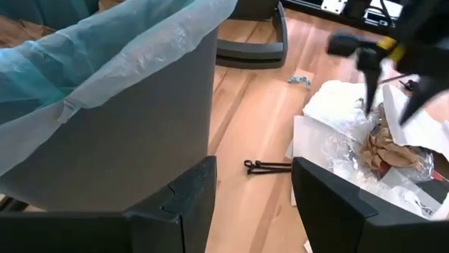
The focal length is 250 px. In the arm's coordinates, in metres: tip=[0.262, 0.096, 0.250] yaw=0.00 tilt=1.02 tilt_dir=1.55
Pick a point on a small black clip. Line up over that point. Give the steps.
Small black clip: pixel (265, 166)
Where the gripper would land: below the picture
Gap right in the picture ~ 0.046 m
Gap up in the picture ~ 0.131 m
Picture right, in the arm's axes = (cos(yaw), sin(yaw)) = (cos(0.00), sin(0.00)) = (1.000, 0.000)
Picture up, in the arm's axes = (-sin(yaw), cos(yaw)) = (0.000, 1.000)
Move = gap right * picture right + gap up * picture up = 0.046 * (1.000, 0.000) + 0.131 * (0.000, 1.000) = (0.046, 0.131) m
New position = tip + move = (0.262, 0.096) + (0.046, 0.131) = (0.308, 0.227) m
Distance to move = sqrt(0.046**2 + 0.131**2) = 0.139 m
Lined up before the move (within 0.02 m)? 0.139 >= 0.02, so no
